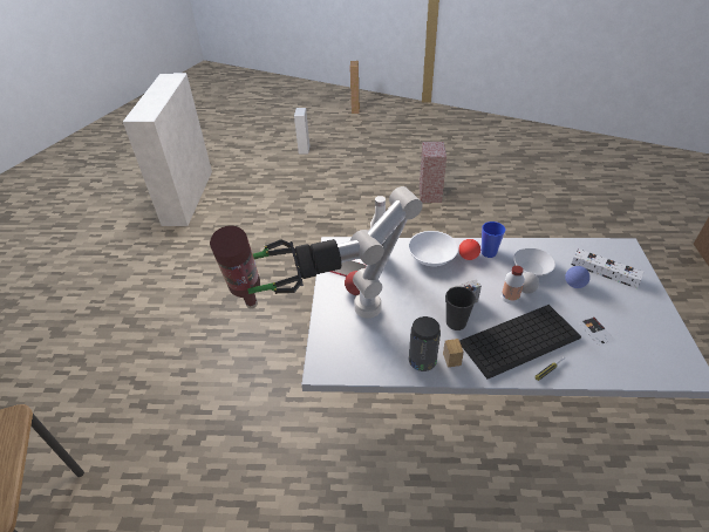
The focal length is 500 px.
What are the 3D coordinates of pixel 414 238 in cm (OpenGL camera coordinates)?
(19.3, 8.8, -162.3)

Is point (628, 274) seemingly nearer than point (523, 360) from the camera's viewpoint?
No

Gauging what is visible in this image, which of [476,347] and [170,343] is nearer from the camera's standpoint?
[476,347]

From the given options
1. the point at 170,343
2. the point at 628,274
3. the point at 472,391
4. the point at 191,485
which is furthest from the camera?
the point at 170,343

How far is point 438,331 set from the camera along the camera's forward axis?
1214mm

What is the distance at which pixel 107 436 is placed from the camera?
204.0 centimetres

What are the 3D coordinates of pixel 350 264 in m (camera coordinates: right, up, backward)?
(-0.010, 0.005, -1.590)

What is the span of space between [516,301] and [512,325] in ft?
0.335

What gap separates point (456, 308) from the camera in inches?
51.94

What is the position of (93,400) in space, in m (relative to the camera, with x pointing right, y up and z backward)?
(-1.124, -0.578, -2.167)

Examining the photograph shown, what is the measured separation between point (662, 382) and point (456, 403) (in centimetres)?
96.0

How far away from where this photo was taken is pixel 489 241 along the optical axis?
61.23 inches

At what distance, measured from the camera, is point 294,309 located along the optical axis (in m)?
2.516

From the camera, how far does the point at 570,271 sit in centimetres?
147.3

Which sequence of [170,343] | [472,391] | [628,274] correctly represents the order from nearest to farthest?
[472,391], [628,274], [170,343]

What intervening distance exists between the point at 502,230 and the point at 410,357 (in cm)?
54.7

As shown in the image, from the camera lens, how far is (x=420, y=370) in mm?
1290

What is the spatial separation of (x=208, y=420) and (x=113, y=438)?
1.238 ft

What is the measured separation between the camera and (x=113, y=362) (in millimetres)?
2310

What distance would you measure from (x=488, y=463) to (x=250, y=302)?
3.964ft

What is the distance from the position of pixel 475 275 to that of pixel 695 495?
46.96 inches

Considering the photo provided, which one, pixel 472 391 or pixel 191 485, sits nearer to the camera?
pixel 472 391

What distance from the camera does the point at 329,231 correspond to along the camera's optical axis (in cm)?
296.3
